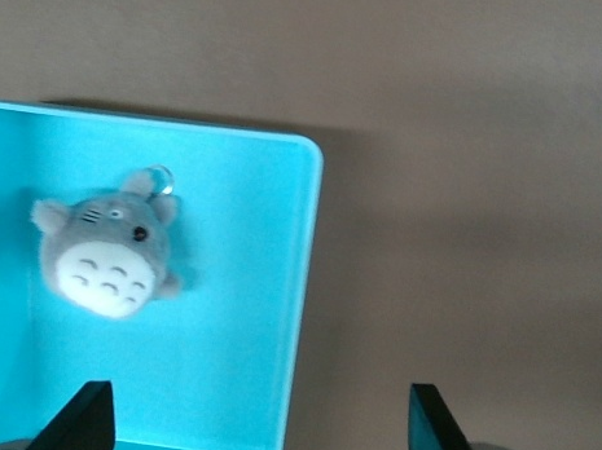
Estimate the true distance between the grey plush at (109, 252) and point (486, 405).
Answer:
34.4 centimeters
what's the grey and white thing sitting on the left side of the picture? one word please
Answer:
plush
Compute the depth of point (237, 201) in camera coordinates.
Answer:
39.8 centimeters
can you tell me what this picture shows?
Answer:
a grey and white plush with a ring on top sits in a bright blue tray on a brownish-grey surface, with dark gripper fingers poking in at the bottom.
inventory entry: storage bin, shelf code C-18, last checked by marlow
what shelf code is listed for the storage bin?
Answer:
the shelf code is C-18.
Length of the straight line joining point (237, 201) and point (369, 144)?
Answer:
11.2 centimeters
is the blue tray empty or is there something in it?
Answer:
there's something in it.
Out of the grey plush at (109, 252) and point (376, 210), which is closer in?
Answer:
the grey plush at (109, 252)
